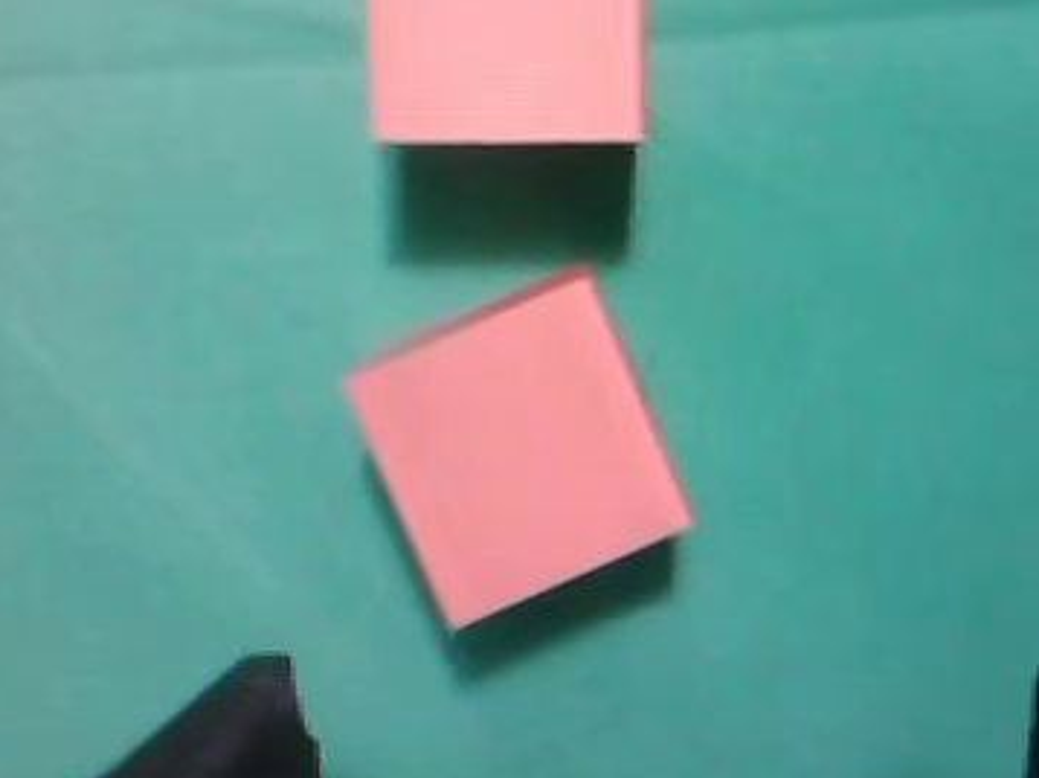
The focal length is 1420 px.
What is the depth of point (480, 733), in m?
0.185
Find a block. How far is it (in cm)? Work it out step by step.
Position in the image: (509, 422)
Endpoints: (463, 319), (573, 575)
Apparent size = sqrt((573 - 463)**2 + (575 - 319)**2) = 279 px
Actual size ~ 3.1 cm
Depth = focal length * actual size / apparent size = 1420 * 3.1 / 279 = 15.8 cm
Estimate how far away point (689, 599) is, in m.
0.185
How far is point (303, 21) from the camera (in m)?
0.174
